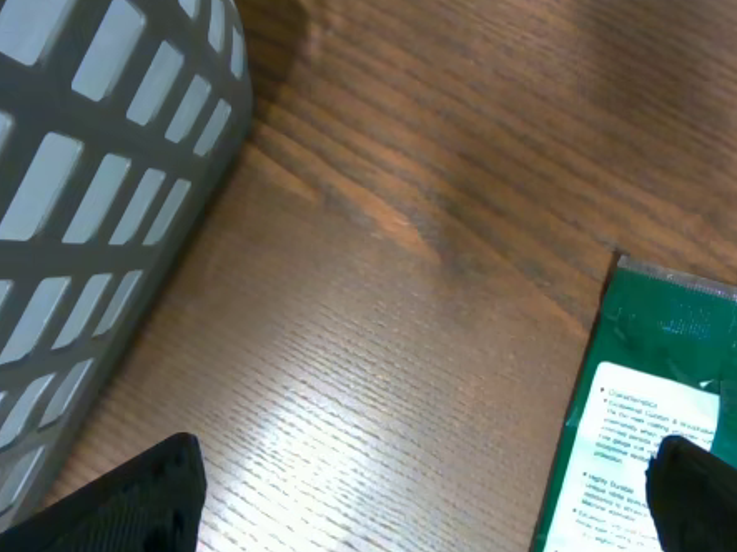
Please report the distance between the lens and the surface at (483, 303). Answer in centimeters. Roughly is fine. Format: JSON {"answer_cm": 23}
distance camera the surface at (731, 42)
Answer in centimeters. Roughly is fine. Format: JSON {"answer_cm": 22}
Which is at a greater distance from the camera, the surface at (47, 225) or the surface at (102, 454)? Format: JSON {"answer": "surface at (102, 454)"}
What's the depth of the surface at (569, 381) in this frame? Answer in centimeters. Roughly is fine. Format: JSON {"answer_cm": 22}
